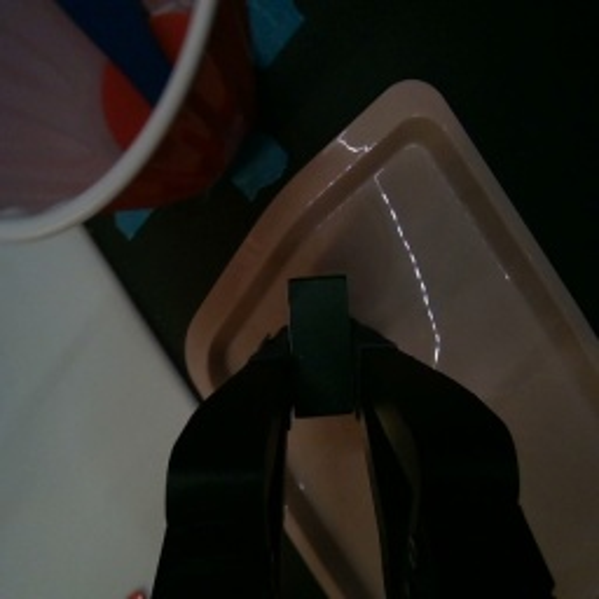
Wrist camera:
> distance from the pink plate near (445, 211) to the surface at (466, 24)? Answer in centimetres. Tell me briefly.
That's roughly 6.5 centimetres.
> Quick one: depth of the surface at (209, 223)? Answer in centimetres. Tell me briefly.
Roughly 18.2 centimetres from the viewpoint.
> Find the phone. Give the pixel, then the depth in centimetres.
I can't find the phone in this picture.
